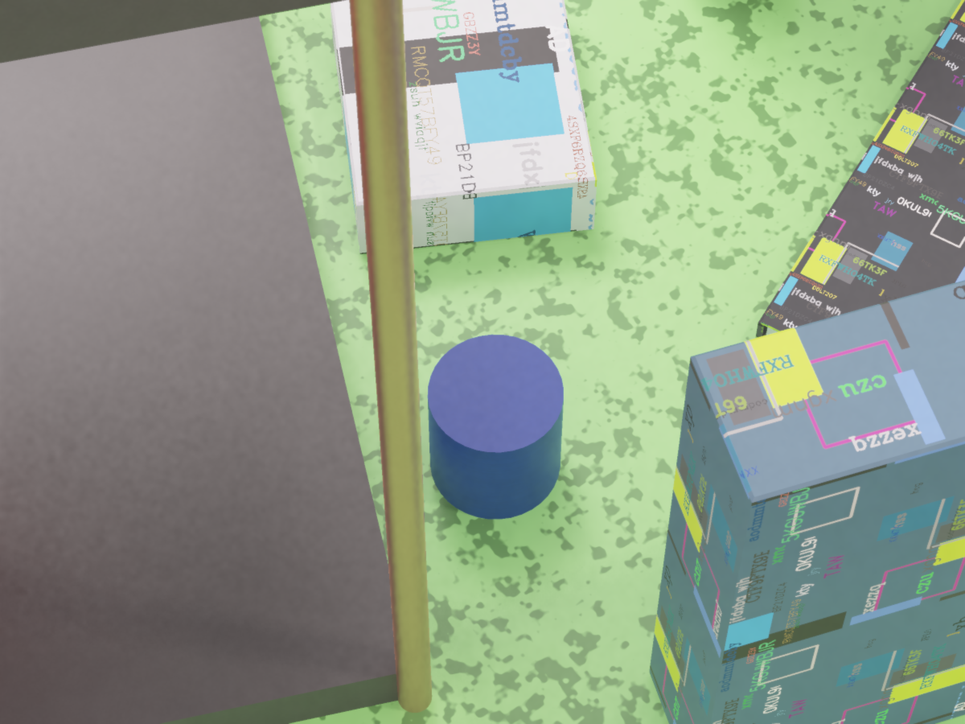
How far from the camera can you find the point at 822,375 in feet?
1.91

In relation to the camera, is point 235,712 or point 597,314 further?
point 597,314

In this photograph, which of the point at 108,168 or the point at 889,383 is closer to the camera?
the point at 889,383

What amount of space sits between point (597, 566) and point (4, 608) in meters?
0.17

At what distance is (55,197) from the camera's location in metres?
0.79

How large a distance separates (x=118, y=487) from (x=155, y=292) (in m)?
0.07

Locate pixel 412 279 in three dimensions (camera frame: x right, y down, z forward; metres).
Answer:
(-0.014, -0.017, 0.542)

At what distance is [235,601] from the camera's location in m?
0.72

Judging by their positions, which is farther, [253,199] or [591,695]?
[253,199]

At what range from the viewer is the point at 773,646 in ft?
2.10

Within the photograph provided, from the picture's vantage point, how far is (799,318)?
2.540 ft

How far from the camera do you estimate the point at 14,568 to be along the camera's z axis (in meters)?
0.73

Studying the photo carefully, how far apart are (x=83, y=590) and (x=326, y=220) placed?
14.9cm

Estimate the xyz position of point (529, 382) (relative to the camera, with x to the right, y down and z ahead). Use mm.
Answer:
(13, 6, 734)

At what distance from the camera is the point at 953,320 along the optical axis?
59.0cm

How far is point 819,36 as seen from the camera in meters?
0.85

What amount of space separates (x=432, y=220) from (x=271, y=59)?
0.09 m
